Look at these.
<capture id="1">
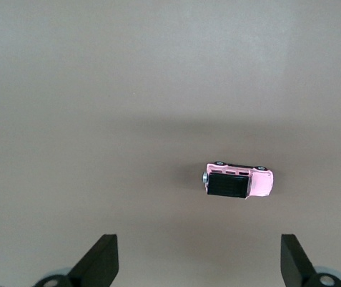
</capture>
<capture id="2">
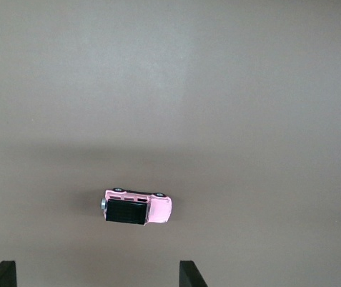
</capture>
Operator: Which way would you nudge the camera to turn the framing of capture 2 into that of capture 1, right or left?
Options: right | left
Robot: left
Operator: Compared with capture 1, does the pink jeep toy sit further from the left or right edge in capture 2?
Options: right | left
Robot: right
